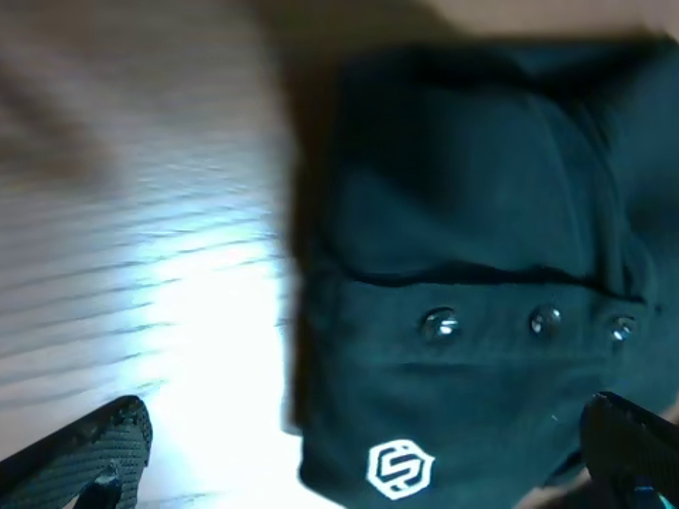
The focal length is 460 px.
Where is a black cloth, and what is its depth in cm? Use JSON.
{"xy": [522, 221], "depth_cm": 14.6}
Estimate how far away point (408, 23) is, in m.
0.159
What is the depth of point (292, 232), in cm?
16.7
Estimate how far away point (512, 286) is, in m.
0.148
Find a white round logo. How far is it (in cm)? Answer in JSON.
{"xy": [399, 467], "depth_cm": 15.2}
